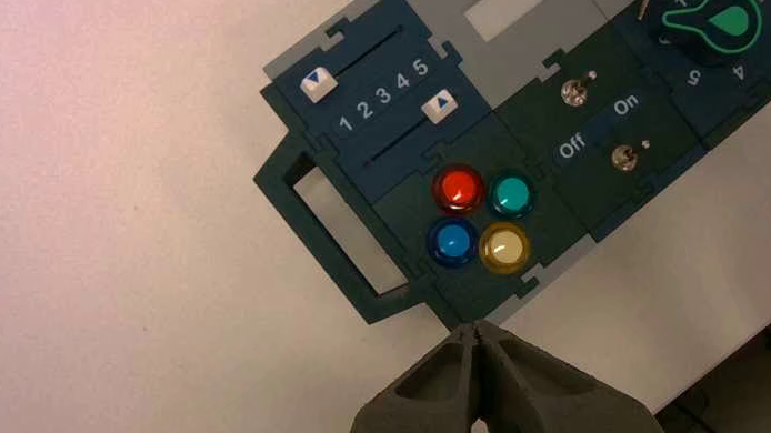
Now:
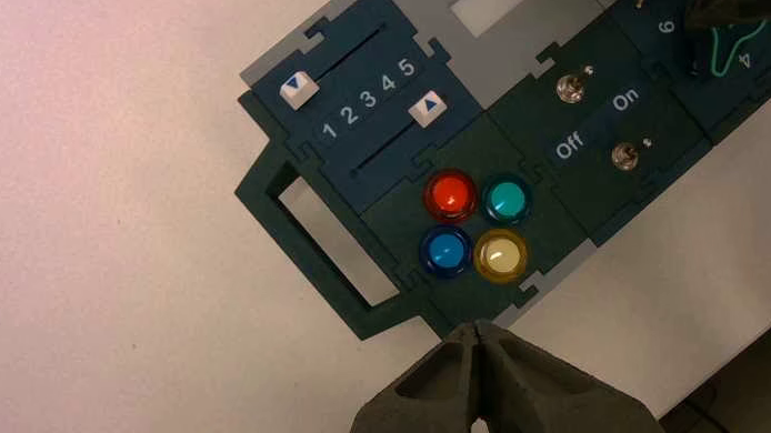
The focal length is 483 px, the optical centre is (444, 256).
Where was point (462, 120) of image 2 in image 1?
[472, 118]
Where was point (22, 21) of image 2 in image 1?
[54, 14]
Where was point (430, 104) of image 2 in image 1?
[442, 102]
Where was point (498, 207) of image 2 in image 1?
[503, 201]
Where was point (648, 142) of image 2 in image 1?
[646, 144]
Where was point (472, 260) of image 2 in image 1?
[477, 251]
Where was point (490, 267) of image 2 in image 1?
[494, 258]
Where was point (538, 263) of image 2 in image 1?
[539, 256]
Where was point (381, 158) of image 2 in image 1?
[394, 151]
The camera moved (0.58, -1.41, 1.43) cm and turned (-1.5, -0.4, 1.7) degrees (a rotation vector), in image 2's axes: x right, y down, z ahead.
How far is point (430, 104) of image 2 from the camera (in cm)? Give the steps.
Same point in image 1: (442, 102)
Lens distortion: small
Without the rotation = (442, 102) rotated by (1.5, 0.4, -1.7) degrees = (441, 88)
Parallax in y = 88 − 104 = -16 px
Pixels from centre = 88 − 256 = -168 px
Depth = (focal length × move down − pixels from centre × move ahead) / parallax = (483 × (-1.41) − (-168) × 1.43) / (-16) = (-681.03 − (-240.24)) / (-16) = -440.79 / (-16) = 27.5 cm
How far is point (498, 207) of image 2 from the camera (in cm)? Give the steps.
Same point in image 1: (503, 201)
Lens distortion: small
Without the rotation = (503, 201) rotated by (1.5, 0.4, -1.7) degrees = (505, 186)
Parallax in y = 186 − 207 = -21 px
Pixels from centre = 186 − 256 = -70 px
Depth = (focal length × move down − pixels from centre × move ahead) / parallax = (483 × (-1.41) − (-70) × 1.43) / (-21) = (-681.03 − (-100.1)) / (-21) = -580.93 / (-21) = 27.7 cm
